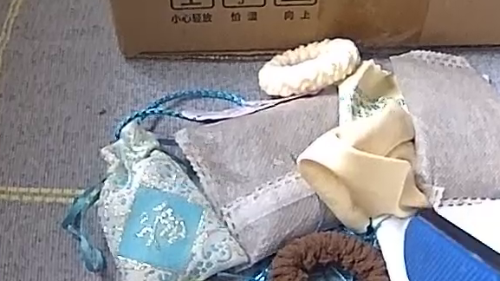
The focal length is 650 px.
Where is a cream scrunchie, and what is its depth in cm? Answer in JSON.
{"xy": [320, 64], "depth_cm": 28.5}
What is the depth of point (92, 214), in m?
0.266
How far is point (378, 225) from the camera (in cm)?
24.0
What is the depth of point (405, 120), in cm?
26.4
